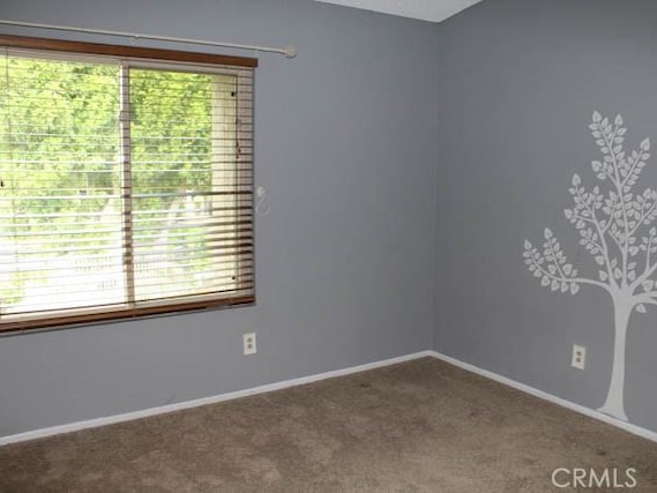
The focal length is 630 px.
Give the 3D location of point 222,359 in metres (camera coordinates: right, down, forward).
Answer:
(-0.58, 0.61, 3.45)

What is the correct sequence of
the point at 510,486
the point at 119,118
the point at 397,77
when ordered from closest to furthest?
the point at 510,486 < the point at 119,118 < the point at 397,77

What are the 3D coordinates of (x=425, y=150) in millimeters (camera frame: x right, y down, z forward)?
(622, -615, 4044)

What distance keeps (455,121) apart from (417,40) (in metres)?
0.55

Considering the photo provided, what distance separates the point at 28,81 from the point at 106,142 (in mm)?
417

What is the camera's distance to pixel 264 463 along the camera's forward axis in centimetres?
276

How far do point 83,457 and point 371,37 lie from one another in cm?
271

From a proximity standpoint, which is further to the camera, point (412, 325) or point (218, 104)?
point (412, 325)

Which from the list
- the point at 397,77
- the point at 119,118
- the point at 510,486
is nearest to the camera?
the point at 510,486

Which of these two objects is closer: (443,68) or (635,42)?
(635,42)

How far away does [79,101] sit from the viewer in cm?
297

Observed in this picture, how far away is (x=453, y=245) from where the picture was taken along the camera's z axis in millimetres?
4013

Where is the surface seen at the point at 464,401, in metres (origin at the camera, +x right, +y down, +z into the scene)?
(0.75, 0.85, 3.44)

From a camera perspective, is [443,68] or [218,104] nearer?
[218,104]

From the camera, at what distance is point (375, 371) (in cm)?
393

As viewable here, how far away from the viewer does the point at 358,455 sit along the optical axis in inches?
111

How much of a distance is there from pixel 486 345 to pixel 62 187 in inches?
99.1

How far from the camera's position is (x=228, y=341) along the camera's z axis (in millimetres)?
3460

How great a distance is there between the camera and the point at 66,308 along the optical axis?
9.97 feet

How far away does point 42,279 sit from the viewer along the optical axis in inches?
117

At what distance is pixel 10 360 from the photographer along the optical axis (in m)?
2.91

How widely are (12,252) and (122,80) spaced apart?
0.95m

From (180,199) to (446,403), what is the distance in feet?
5.85
